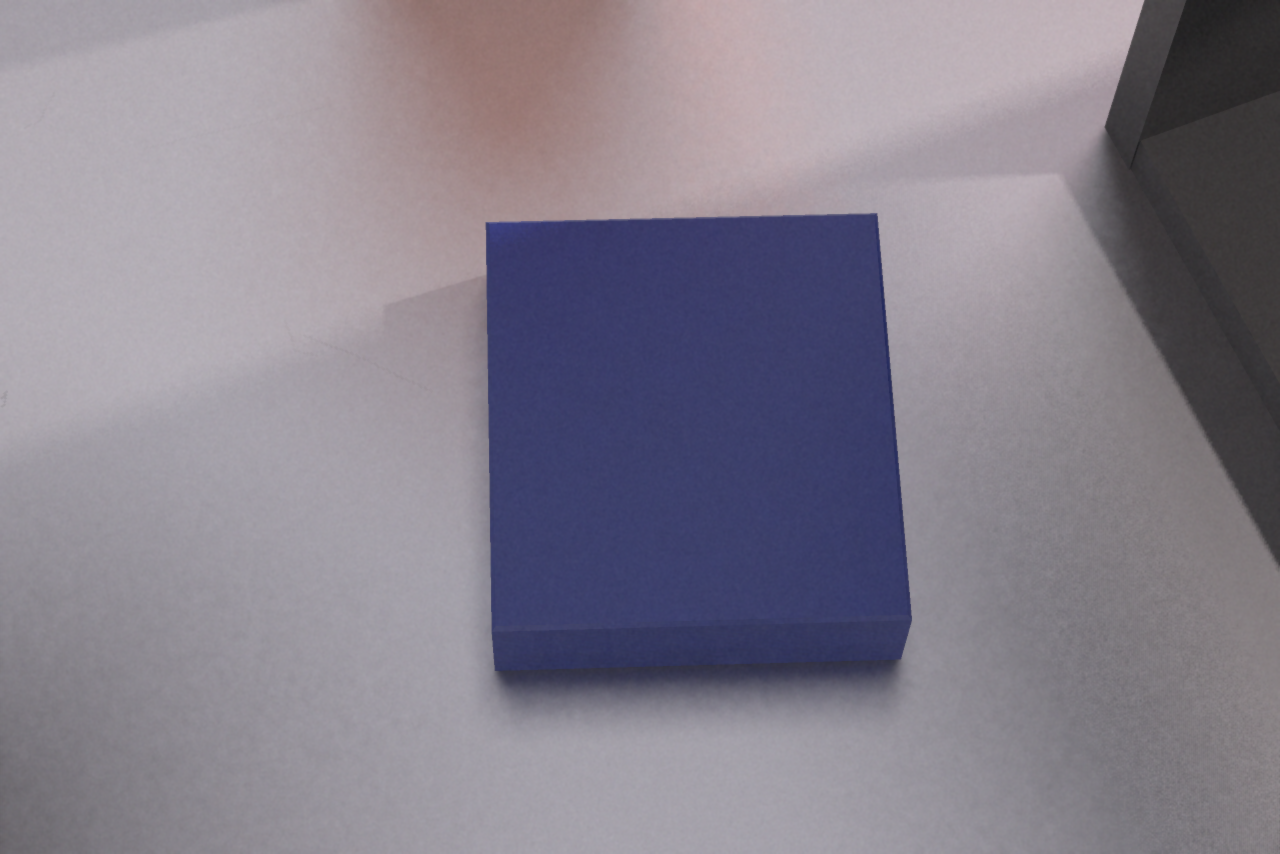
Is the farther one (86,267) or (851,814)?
(86,267)

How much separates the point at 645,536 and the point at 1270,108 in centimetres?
16.8

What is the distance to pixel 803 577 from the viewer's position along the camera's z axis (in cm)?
52.4

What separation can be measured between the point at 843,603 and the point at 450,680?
0.078 metres

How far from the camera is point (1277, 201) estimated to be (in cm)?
57.4

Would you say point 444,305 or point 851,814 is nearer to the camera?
point 851,814

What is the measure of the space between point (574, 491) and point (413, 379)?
0.053 meters

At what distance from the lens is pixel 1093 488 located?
1.829 ft

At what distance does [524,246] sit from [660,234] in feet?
0.089

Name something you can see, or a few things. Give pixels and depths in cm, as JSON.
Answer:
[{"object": "box", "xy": [692, 443], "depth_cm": 53.6}]

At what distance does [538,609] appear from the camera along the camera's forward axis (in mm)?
520

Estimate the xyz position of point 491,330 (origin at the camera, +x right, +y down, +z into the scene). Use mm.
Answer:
(-29, -19, 546)

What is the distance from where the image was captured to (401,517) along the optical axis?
0.552 metres

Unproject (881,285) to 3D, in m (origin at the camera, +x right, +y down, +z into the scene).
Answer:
(0.048, -0.028, 0.552)

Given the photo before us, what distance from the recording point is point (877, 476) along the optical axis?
0.533 metres

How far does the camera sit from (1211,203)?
573 mm

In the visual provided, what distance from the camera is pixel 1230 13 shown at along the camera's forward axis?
54.6 cm
